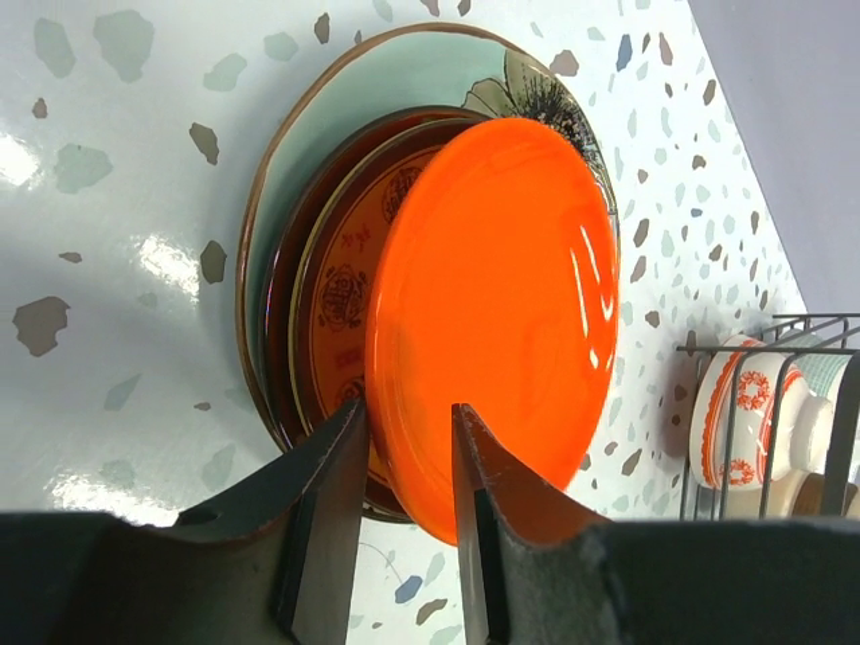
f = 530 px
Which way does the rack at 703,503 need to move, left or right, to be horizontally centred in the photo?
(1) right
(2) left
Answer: (2)
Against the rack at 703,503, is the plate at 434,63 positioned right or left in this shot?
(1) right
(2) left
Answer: (2)
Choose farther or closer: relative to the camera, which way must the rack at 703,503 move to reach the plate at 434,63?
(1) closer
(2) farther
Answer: (1)
